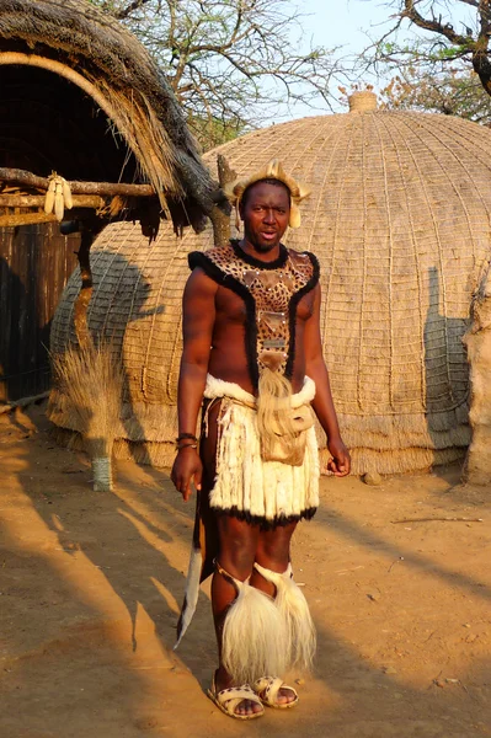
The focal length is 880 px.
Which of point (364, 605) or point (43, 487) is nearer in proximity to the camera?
point (364, 605)

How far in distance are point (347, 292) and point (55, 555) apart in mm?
3339

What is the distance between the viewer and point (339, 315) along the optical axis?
711 centimetres

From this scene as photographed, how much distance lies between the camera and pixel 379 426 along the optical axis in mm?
6918

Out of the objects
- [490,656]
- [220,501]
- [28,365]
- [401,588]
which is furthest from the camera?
[28,365]

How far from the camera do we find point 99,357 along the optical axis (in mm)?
6629

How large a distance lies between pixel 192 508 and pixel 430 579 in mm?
2095

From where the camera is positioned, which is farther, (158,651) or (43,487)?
(43,487)

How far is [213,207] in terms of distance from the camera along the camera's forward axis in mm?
5465

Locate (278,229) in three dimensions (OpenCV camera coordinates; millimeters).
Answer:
(118, -495, 3119)

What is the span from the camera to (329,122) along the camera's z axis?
885cm

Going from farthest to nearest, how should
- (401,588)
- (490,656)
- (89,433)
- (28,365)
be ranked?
1. (28,365)
2. (89,433)
3. (401,588)
4. (490,656)

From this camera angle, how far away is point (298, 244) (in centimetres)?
740

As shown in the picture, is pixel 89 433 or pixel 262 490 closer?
pixel 262 490

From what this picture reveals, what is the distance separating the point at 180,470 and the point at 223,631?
1.88 ft

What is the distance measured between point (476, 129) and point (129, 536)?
562cm

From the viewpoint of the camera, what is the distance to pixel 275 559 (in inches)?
125

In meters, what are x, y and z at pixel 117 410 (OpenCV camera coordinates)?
(-0.98, 0.32, 6.76)

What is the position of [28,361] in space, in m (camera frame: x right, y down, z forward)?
(-2.49, -0.09, 10.11)

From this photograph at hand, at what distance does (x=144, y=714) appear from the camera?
3111 millimetres

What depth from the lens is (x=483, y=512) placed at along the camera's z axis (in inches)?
231

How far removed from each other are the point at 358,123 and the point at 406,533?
4.68 meters

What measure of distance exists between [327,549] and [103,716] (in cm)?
236
